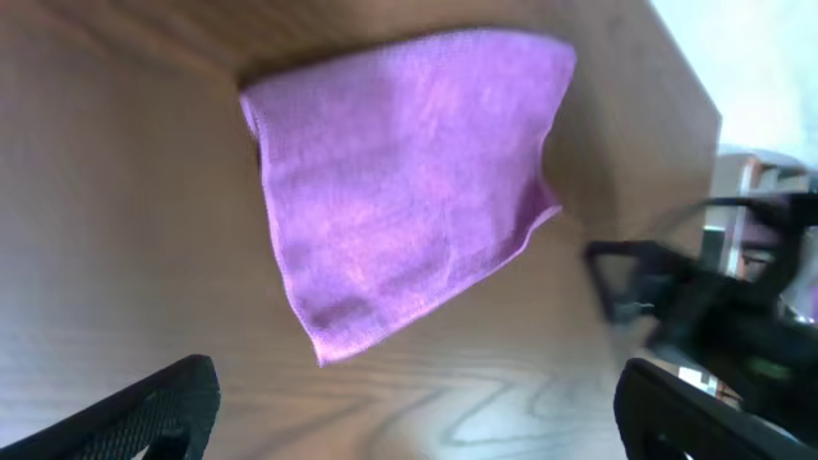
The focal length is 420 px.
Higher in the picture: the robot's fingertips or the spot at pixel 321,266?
the spot at pixel 321,266
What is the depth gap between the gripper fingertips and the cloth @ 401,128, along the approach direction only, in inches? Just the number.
9.0
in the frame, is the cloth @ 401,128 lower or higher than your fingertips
higher
